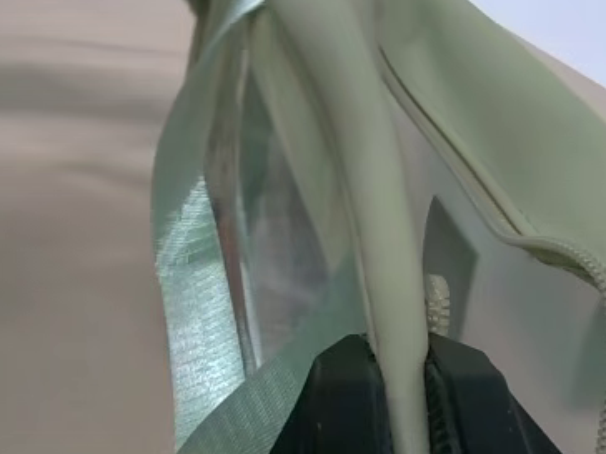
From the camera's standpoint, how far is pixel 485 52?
15.5cm

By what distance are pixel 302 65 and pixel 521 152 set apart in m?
0.047

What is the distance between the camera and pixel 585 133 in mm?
128

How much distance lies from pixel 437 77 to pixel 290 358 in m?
0.078

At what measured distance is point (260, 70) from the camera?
161 millimetres

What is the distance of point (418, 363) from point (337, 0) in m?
0.095

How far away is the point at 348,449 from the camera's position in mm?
65

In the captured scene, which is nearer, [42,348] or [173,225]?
[173,225]

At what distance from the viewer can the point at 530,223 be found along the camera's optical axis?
113 millimetres

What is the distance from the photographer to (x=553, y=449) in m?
0.066

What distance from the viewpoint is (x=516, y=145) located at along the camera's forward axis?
0.425 ft

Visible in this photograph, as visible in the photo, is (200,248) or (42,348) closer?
(200,248)

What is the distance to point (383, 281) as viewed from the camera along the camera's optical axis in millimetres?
90

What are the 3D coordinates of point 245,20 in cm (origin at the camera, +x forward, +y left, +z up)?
(16.6, 1.4, 5.0)

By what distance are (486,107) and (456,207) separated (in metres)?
0.022

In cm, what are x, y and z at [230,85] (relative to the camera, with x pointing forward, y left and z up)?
(17.8, 1.9, 3.7)

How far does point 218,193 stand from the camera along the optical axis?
0.179 m

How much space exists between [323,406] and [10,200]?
0.953 ft

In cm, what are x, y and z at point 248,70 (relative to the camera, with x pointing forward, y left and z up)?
(16.8, 1.3, 3.8)
